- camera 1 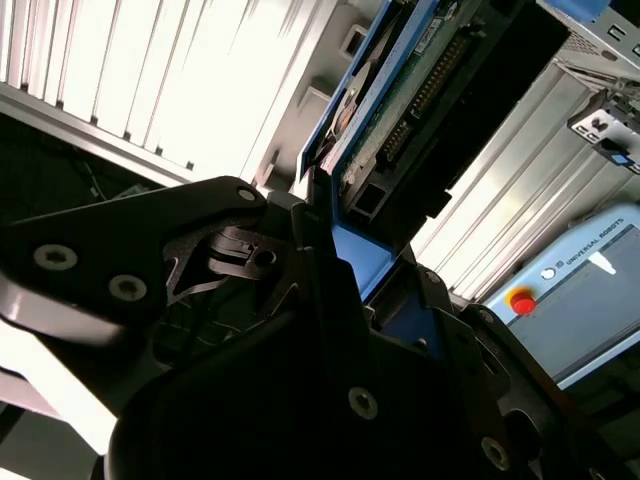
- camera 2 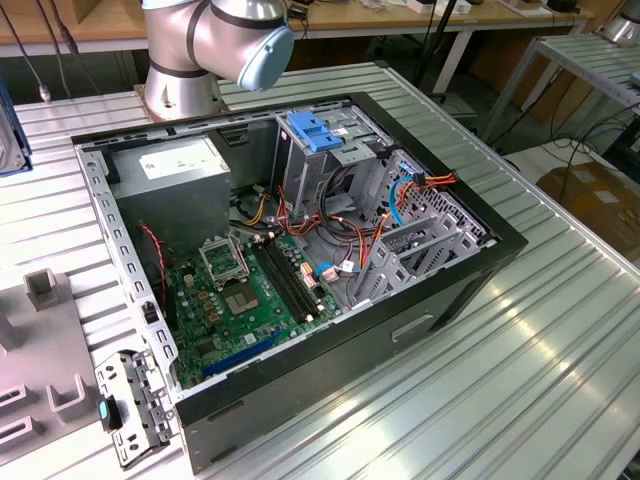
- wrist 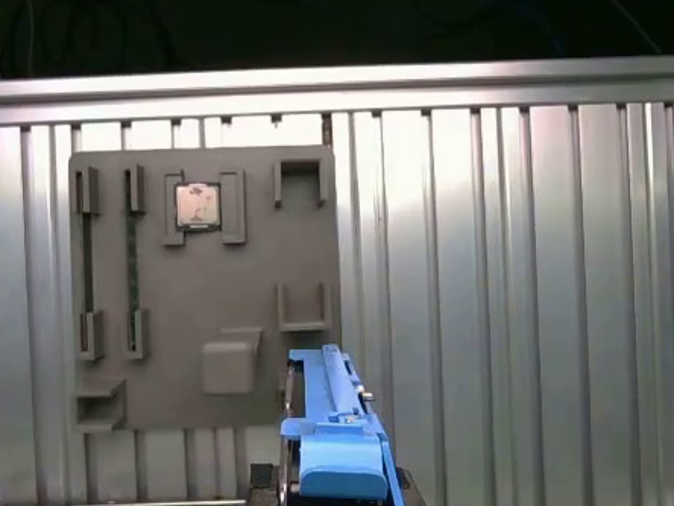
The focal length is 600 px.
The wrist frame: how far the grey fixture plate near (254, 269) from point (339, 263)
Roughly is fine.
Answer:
7 cm
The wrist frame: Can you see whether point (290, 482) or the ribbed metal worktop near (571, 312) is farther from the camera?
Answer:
the ribbed metal worktop near (571, 312)
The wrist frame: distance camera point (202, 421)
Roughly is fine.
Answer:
46 cm
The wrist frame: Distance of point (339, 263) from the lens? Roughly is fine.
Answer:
48 cm
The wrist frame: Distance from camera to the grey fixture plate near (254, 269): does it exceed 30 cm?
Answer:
yes
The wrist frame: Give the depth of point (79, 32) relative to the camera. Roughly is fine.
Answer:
128 cm
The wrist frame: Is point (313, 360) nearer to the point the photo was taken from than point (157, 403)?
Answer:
yes
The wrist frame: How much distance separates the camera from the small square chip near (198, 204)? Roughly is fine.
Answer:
45 cm
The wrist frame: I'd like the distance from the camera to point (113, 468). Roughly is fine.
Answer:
46 cm
